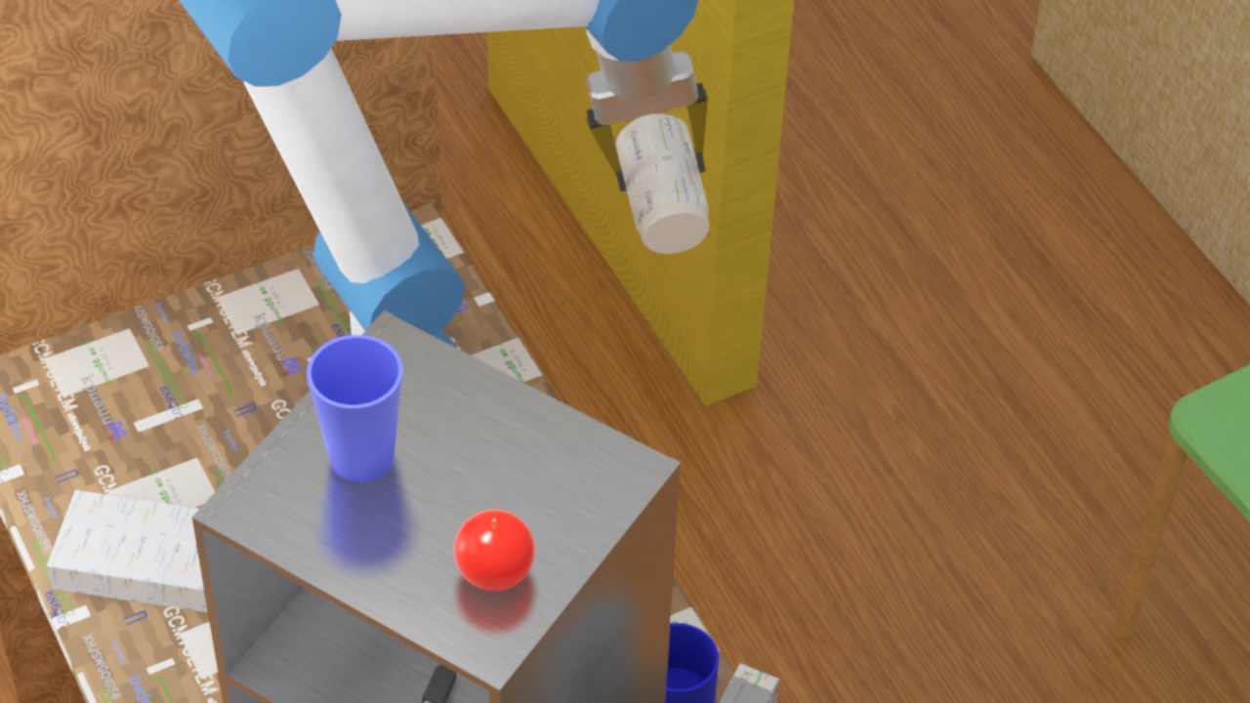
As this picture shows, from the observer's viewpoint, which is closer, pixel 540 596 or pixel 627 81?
pixel 540 596

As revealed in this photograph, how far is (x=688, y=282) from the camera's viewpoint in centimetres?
374.0

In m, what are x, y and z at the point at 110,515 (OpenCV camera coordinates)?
(-0.498, 0.158, 2.591)

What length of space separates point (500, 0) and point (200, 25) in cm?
27.6

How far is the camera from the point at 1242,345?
396.0 centimetres

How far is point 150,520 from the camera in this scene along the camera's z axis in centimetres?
258.7

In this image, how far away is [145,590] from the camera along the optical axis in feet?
8.381

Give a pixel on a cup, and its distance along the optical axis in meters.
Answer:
(357,403), 2.124 meters

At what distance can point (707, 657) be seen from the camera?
8.180ft

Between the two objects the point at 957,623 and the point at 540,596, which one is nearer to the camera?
the point at 540,596

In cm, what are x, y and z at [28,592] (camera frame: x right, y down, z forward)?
(-68.4, 27.6, 306.8)

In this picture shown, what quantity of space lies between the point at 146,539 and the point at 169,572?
0.046 m

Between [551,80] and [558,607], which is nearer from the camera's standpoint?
[558,607]

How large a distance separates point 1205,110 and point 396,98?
158.9 centimetres

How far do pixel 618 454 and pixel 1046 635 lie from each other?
63.48 inches

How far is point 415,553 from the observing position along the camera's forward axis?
2.075 m

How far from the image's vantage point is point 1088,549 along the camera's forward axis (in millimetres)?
3712

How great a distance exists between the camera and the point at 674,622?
101.29 inches
